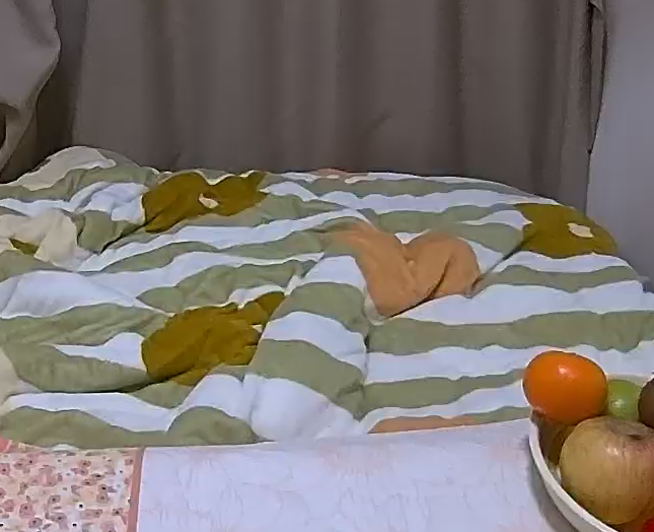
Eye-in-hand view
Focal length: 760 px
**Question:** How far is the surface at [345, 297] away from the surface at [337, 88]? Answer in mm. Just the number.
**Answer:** 691

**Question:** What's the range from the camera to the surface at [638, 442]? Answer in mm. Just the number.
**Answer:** 419

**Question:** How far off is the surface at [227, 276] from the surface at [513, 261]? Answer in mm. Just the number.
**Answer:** 449

